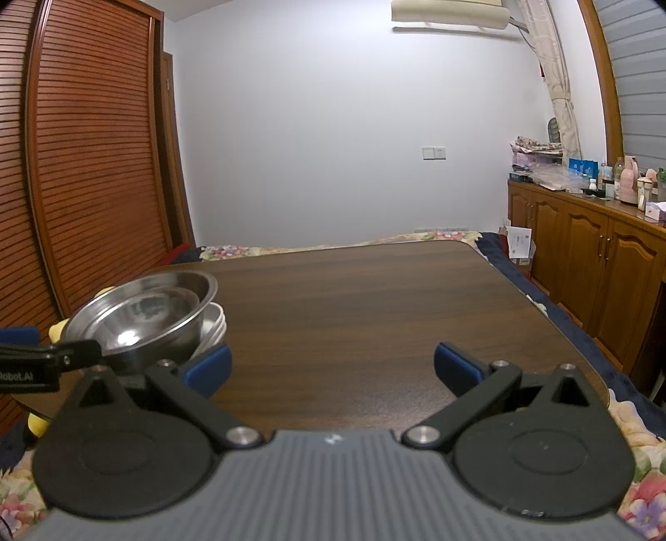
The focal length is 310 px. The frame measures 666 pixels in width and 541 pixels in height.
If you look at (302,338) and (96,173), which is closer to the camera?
(302,338)

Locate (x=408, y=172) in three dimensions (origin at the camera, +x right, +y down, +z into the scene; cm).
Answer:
(52.8, -73.3, 207.0)

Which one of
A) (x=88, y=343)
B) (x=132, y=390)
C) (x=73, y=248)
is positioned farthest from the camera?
(x=73, y=248)

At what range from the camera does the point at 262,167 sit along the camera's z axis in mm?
2149

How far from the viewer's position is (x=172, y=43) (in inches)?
71.17

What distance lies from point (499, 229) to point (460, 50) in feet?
4.531

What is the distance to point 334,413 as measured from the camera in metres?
0.202

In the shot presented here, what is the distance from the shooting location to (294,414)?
0.669 feet

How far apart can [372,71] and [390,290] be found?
2067 mm

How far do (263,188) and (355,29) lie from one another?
4.653ft

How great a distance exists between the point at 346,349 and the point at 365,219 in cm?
201.6

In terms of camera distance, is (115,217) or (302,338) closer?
(302,338)

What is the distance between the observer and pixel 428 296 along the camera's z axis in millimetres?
355

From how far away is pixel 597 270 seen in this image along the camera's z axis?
3.321 ft

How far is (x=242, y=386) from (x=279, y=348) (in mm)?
60

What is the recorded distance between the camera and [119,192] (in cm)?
99.1

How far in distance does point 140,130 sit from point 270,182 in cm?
117.9

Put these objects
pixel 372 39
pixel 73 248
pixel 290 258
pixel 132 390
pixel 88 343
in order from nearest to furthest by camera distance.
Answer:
pixel 132 390 < pixel 88 343 < pixel 290 258 < pixel 73 248 < pixel 372 39

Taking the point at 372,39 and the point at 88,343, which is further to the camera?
the point at 372,39

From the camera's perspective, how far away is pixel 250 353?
11.03 inches

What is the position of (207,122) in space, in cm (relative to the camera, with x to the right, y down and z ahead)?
(-99.3, -119.7, 204.9)

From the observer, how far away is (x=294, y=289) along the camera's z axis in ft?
1.371

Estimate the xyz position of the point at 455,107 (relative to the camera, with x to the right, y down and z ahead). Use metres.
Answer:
(0.867, -1.204, 1.855)
